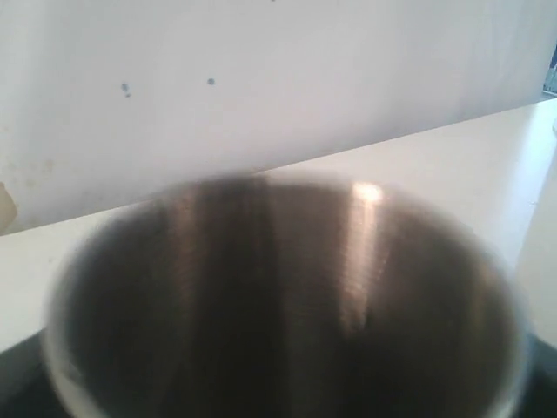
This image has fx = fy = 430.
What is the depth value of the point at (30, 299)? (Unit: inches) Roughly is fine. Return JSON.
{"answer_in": 11}
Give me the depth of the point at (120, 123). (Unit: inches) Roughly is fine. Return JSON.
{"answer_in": 14}
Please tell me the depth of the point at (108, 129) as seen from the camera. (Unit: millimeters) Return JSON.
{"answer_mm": 357}
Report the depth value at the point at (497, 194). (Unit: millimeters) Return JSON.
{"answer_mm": 407}
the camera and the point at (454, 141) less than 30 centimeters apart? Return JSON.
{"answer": false}
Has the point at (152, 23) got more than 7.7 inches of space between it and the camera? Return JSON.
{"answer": true}
